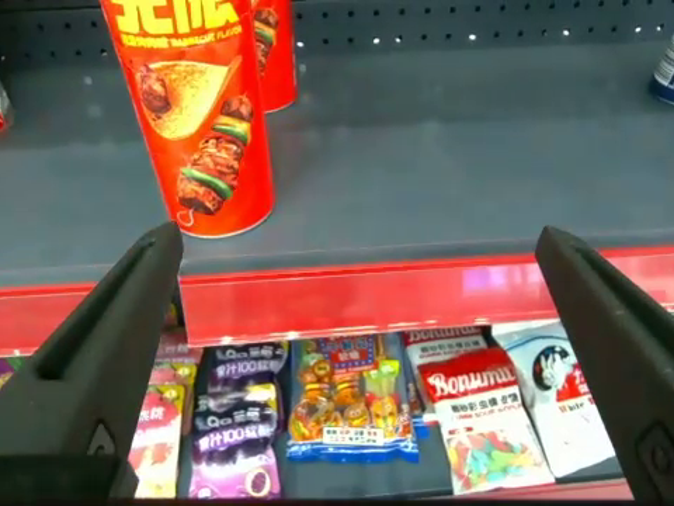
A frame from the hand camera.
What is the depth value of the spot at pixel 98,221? Approximately 28.0cm.
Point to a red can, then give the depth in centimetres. 195,114, 21.8cm
